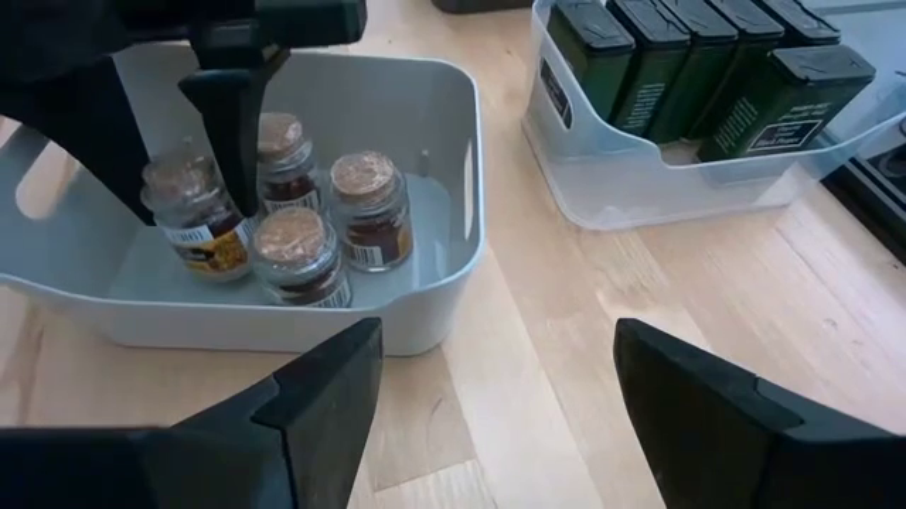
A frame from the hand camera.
Relative to the gripper, the grey bin at (92,262) is on the left.
Relative to the gripper, the small round jar at (297,260) is on the left.
The distance from the camera to the small round jar at (297,260) is 19.2 centimetres.
Looking down the gripper's axis, the fingertips are behind the grey bin at (92,262) by 11.7 centimetres.
